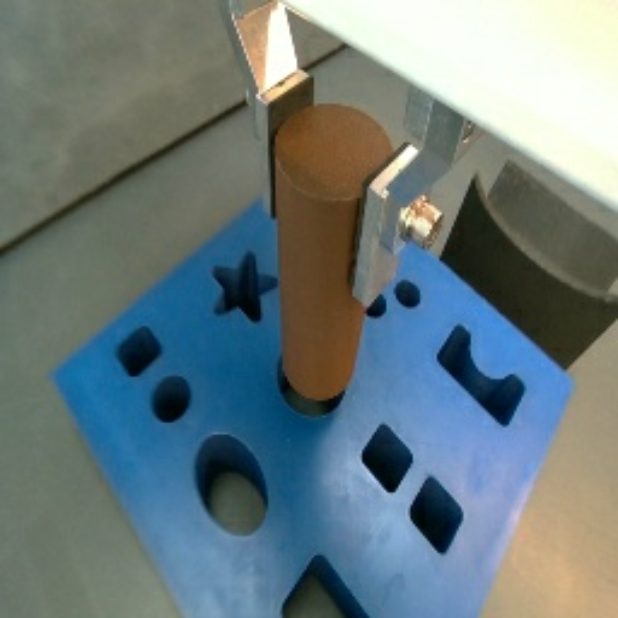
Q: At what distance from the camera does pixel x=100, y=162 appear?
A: 34.8 centimeters
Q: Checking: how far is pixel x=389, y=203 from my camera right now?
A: 11.1 centimeters
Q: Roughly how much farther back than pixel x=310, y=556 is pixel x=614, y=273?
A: 13.8 centimeters
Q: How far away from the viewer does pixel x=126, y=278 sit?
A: 31.3 centimeters
